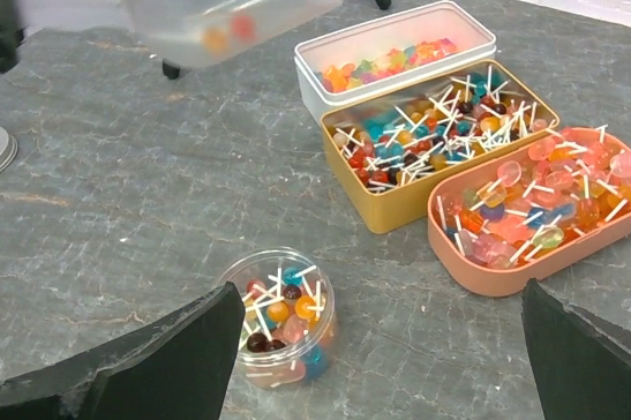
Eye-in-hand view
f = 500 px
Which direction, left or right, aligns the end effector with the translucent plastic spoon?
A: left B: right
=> A: left
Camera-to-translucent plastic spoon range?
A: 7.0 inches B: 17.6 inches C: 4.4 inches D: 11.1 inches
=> D: 11.1 inches
